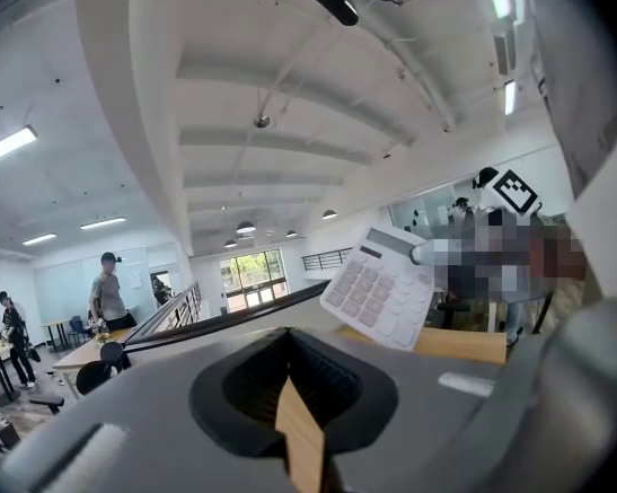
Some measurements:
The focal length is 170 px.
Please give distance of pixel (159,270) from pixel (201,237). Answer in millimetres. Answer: roughly 2050 mm
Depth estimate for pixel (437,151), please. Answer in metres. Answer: Depth: 3.950 m.
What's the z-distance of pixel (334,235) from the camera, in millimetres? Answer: Roughly 6269 mm.
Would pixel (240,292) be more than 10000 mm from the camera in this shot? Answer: No.
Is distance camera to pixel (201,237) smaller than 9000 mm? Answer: Yes.
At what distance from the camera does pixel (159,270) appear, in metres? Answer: The camera is 3.778 m from pixel (159,270).
